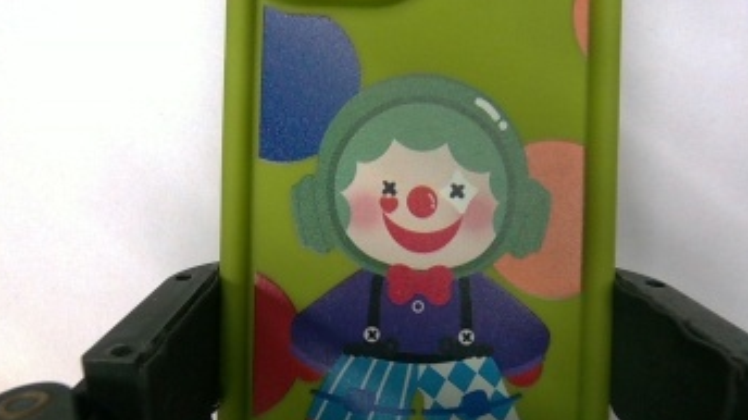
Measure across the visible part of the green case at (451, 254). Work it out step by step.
Real size ≈ 5.8 cm
Endpoints: (223, 251), (612, 257)
Apparent size = √((612 − 223)² + (257 − 251)²) = 389 px
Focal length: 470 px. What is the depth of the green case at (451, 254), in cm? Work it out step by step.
Distance = focal length × real size / apparent size = 470 × 5.8 / 389 = 7.0 cm
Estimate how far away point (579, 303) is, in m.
0.07
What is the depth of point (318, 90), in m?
0.07
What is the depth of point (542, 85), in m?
0.07
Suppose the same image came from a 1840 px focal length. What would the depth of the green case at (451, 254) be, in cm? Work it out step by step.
Distance = focal length × real size / apparent size = 1840 × 5.8 / 389 = 27.4 cm
